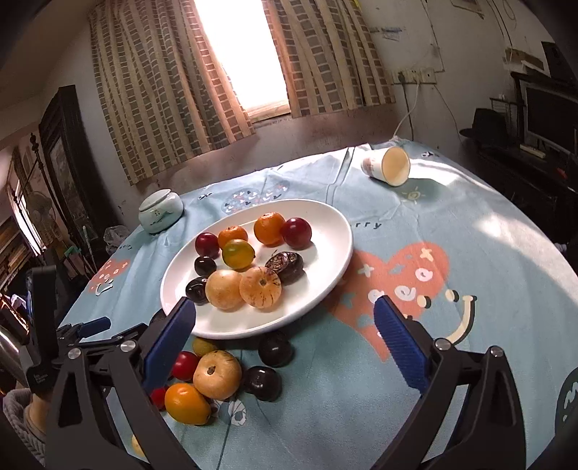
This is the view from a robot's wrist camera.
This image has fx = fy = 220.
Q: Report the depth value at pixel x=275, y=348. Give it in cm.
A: 17 centimeters
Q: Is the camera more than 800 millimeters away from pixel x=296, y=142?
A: yes
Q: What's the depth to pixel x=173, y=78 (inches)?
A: 30 inches
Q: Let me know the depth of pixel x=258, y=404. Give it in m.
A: 0.14 meters
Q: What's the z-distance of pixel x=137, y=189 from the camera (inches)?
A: 49 inches
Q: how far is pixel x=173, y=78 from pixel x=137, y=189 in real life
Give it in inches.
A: 32 inches
